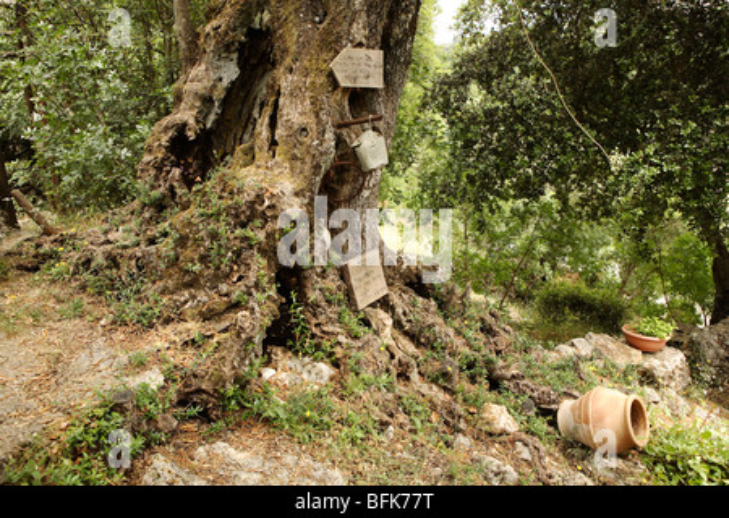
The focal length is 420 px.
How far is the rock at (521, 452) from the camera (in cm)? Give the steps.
Edge pixels: (514, 445), (531, 460)
True span ≈ 22.2 cm
Span in pixels = √((531 − 514)² + (460 − 445)²) = 23 px
Distance from the camera = focal length × true span / span in pixels = 420 × 22.2 / 23 = 405.4 cm
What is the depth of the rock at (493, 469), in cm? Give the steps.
Edge pixels: (473, 460), (518, 480)
True span ≈ 41.8 cm
Span in pixels = √((518 − 473)² + (480 − 460)²) = 49 px
Distance from the camera = focal length × true span / span in pixels = 420 × 41.8 / 49 = 358.3 cm
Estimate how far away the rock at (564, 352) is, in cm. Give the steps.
Edge pixels: (553, 351), (576, 351)
True span ≈ 35.4 cm
Span in pixels = 576 − 553 = 23 px
Distance from the camera = focal length × true span / span in pixels = 420 × 35.4 / 23 = 646.4 cm
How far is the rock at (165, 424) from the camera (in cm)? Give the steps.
Edge pixels: (154, 423), (178, 423)
True span ≈ 17.4 cm
Span in pixels = 178 − 154 = 24 px
Distance from the camera = focal length × true span / span in pixels = 420 × 17.4 / 24 = 304.5 cm
